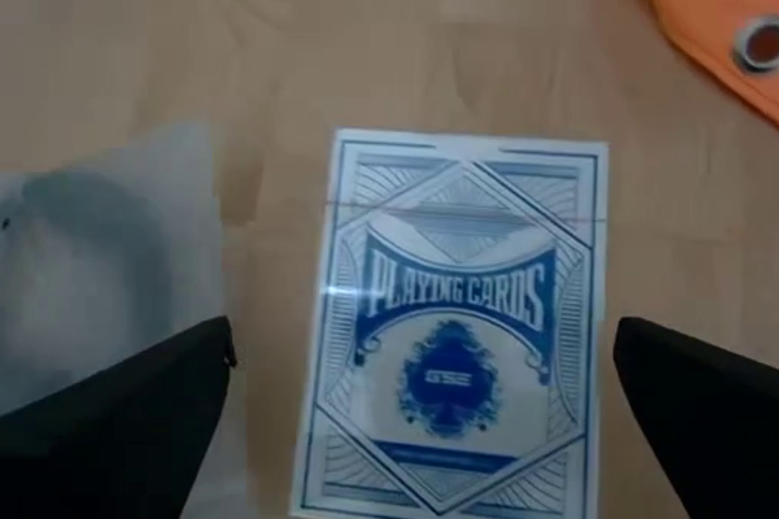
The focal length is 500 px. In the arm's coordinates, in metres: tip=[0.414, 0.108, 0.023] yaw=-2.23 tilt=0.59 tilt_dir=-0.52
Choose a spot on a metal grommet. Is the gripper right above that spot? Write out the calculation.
Metal grommet: pixel (764, 51)
Spot straight below the gripper: (422, 345)
Offset right in the image ~ 0.093 m
Offset up in the image ~ 0.079 m
Image right, in the arm's axes = (cos(yaw), sin(yaw)) = (cos(-2.23), sin(-2.23)) = (-0.612, -0.790)
Image up, in the arm's axes = (-sin(yaw), cos(yaw)) = (0.790, -0.612)
Move = offset right * image right + offset up * image up = 0.093 * (-0.612, -0.790) + 0.079 * (0.790, -0.612) = (0.005, -0.122) m
Goal = tip + move = (0.414, 0.108) + (0.005, -0.122) = (0.419, -0.014) m
Distance to move = sqrt(0.005**2 + (-0.122)**2) = 0.122 m
Lined up (within 0.02 m)? 0.122 >= 0.02, so no
